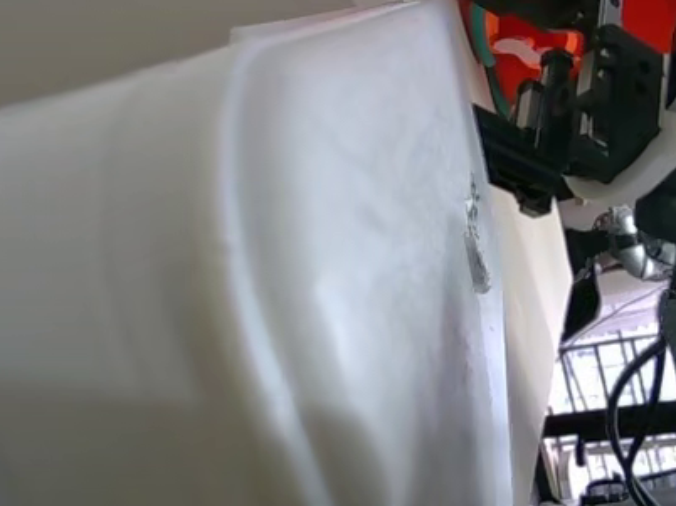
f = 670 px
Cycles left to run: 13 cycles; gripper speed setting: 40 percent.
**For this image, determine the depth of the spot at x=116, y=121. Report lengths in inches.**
Roughly 3 inches.

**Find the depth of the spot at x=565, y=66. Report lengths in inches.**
Roughly 11 inches.

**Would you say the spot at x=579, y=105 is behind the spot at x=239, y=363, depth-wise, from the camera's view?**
Yep.

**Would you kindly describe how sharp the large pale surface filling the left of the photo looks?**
Soft and rather blurry.

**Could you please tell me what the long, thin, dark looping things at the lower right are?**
Black cables.

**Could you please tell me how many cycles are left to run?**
There are 13 cycles left to run.

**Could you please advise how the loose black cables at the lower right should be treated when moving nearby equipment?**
Keep them clear to avoid snagging.

